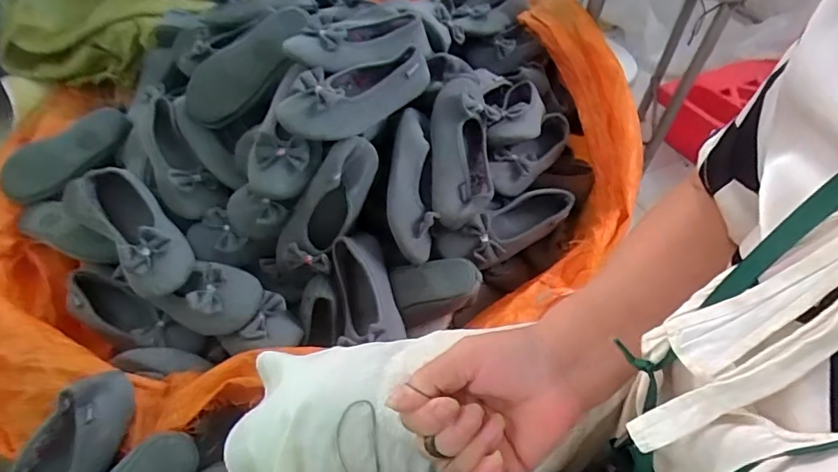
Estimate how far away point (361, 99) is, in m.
0.674
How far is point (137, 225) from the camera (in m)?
0.709
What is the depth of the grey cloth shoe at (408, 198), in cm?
72.8
